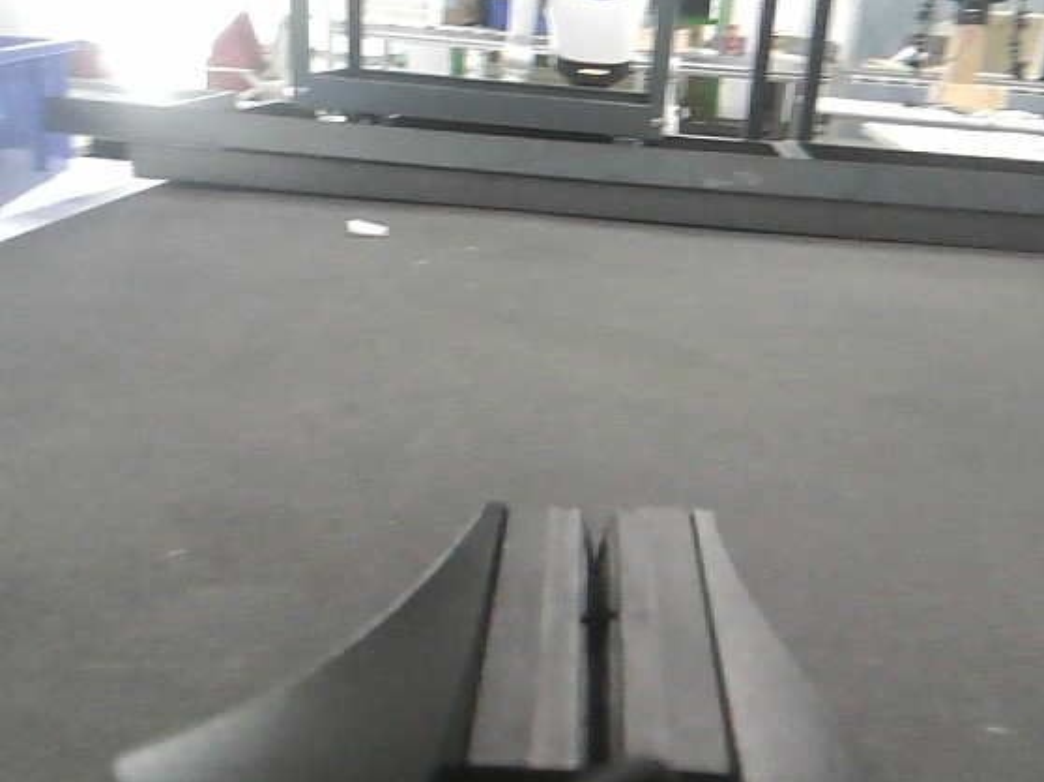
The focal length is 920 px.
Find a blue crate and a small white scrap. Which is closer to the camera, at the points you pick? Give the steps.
Blue crate: pixel (34, 66), depth ≈ 110.7 cm
Small white scrap: pixel (360, 227), depth ≈ 87.0 cm
Comparison: 87.0 < 110.7
Closer to the camera: small white scrap
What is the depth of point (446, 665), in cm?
8.2
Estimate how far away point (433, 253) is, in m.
0.82
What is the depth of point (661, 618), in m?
0.10
